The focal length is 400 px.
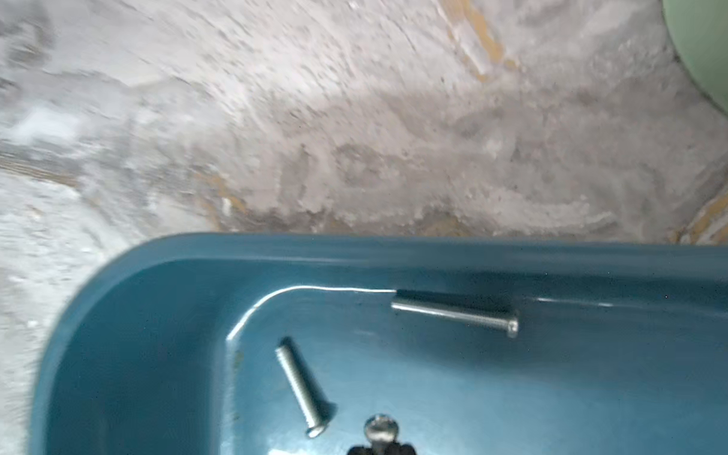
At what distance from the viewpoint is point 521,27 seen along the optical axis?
0.14 m

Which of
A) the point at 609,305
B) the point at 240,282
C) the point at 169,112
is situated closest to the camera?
the point at 609,305

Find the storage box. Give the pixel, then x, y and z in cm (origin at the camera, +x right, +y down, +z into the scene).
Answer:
[111,355], at (-7.0, 3.3, 11.6)

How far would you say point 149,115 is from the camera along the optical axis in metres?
0.18

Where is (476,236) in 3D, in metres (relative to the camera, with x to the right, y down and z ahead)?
(0.041, 0.003, 0.143)

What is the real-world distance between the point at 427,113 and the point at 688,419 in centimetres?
12.9

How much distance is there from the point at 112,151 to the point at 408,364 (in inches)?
6.08

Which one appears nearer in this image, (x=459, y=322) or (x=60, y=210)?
(x=459, y=322)

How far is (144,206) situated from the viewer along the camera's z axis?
0.18m

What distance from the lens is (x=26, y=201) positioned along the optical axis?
0.650ft

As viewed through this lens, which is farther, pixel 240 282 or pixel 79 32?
pixel 79 32

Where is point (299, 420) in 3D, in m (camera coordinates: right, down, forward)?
(-0.024, 0.069, 0.156)

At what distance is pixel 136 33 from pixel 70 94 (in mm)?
42

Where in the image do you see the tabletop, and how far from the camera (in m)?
(206, 68), 0.174 m

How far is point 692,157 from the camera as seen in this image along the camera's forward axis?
12.5cm

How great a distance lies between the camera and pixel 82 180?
19.0 cm

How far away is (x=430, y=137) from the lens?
0.15 meters

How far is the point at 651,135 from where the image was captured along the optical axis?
0.13 m
